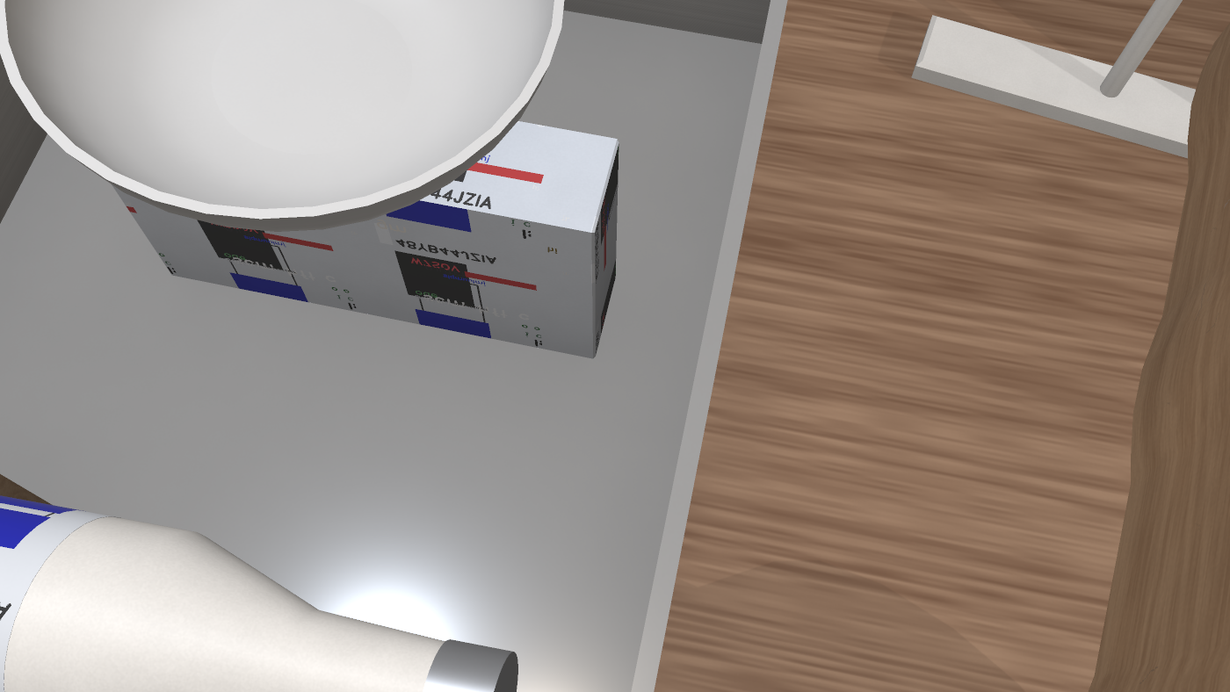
Could you estimate how far the spot at [735, 235] is from the camera? -> Approx. 24.5 cm
i need the depth for the spot at [690, 239] -> Approx. 43.7 cm
Where along the depth axis is the spot at [564, 199], counting from the camera? -> Approx. 34.2 cm
What's the camera depth reading for the spot at [376, 27]? -> Approx. 36.5 cm
Does the spot at [713, 275] fall at a range of less than 100 cm from the camera? (Y/N) -> Y
distance camera the spot at [586, 50] -> Approx. 47.7 cm
Depth to the spot at [510, 299], please. -> Approx. 38.5 cm
